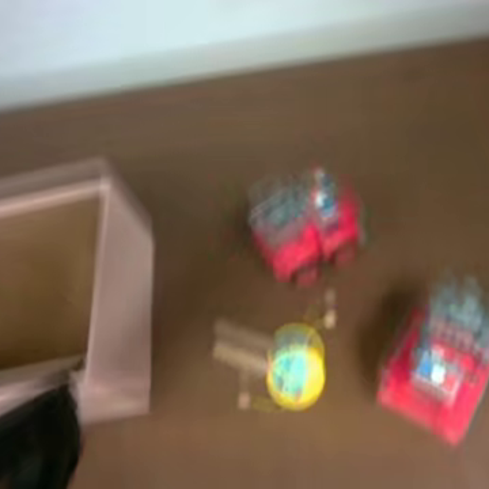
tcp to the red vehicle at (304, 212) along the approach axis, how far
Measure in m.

0.286

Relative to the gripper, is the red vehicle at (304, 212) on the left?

nope

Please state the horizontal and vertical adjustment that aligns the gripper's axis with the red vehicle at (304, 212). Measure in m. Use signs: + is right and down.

(0.010, 0.063)

